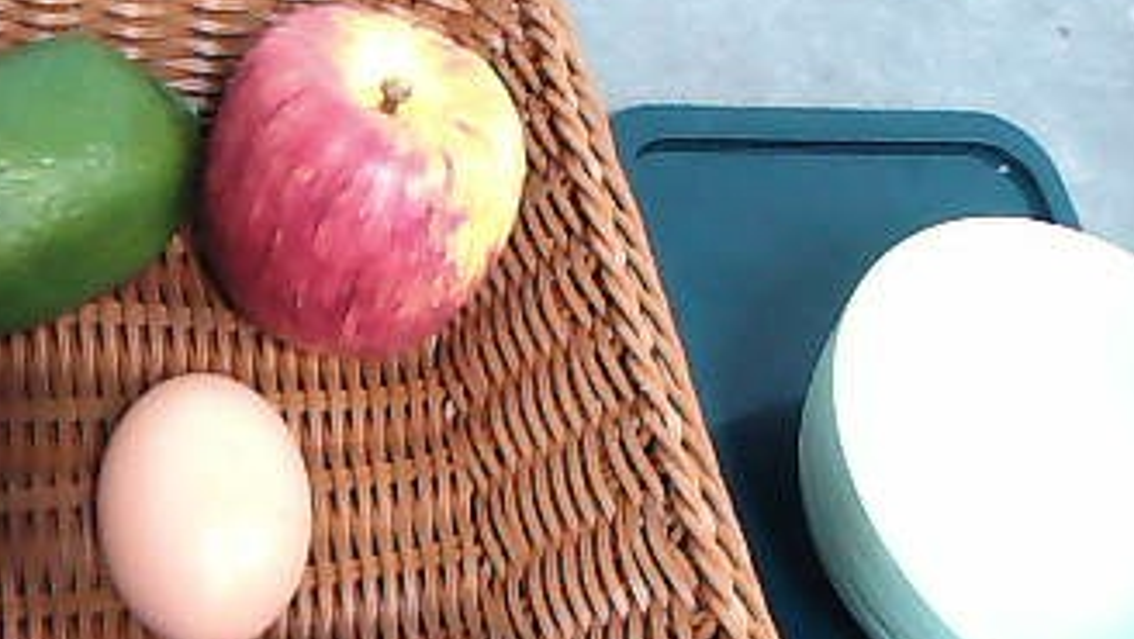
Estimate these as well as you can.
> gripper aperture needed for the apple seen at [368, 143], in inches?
2.7
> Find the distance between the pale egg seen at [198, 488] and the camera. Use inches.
12.4
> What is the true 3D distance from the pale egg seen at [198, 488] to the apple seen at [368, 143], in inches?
3.1
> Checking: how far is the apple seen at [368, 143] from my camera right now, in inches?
12.8
